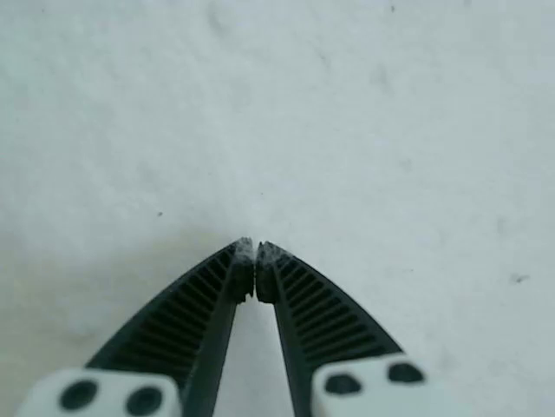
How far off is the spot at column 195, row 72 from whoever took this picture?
6.4 in

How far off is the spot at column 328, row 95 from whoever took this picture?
6.7 in

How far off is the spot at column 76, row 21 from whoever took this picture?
6.2 in

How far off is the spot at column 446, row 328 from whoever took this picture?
6.7 in

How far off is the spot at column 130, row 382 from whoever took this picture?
3.0 in

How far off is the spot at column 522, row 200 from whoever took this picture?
7.0 in

